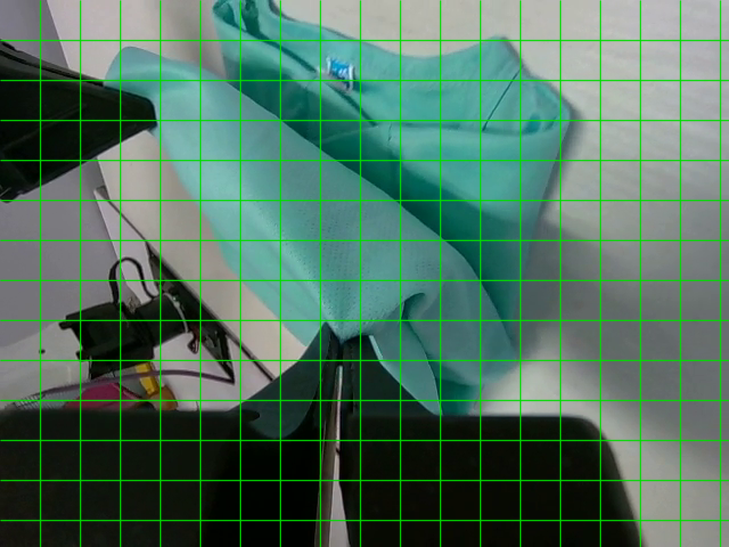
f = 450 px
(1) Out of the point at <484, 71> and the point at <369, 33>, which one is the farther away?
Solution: The point at <369, 33>
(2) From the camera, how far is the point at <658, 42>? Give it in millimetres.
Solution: Approx. 135 mm
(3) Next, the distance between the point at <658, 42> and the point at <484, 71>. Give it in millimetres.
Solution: Approx. 60 mm
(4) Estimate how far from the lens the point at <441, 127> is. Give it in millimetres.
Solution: Approx. 200 mm
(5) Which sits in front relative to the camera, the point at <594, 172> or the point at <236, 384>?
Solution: The point at <594, 172>
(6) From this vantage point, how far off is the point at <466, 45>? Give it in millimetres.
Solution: Approx. 180 mm
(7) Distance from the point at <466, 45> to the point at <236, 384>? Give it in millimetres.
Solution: Approx. 560 mm
